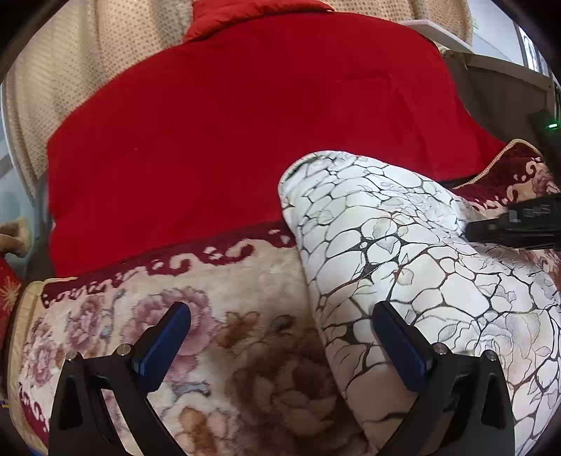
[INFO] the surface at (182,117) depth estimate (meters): 0.374
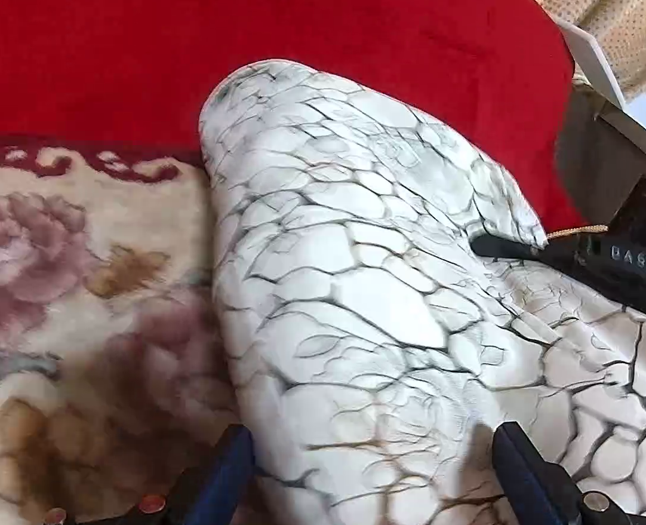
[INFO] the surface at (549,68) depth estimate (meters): 0.537
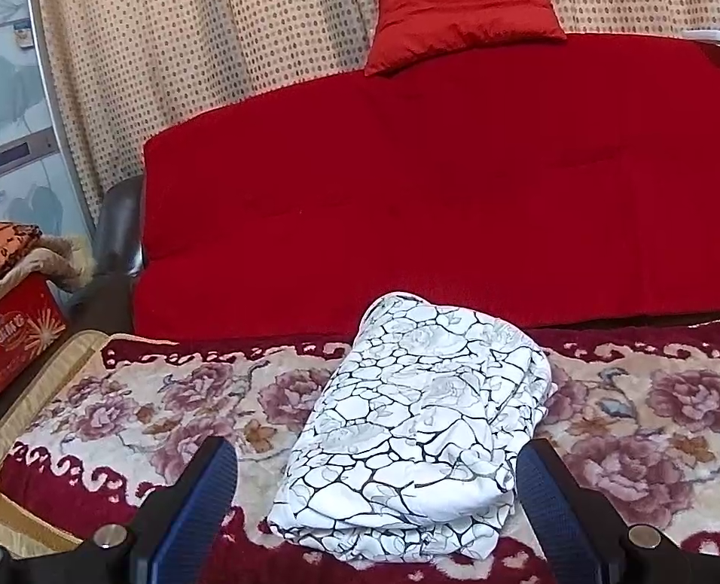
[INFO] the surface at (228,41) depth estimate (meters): 1.105
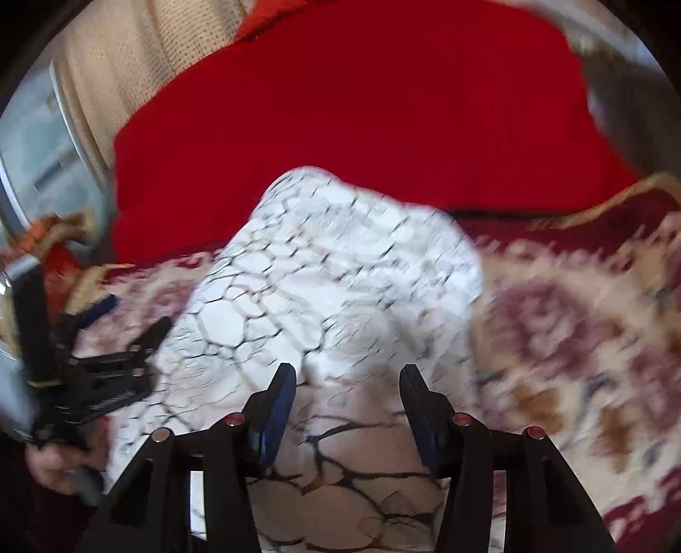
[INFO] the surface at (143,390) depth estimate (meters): 0.123
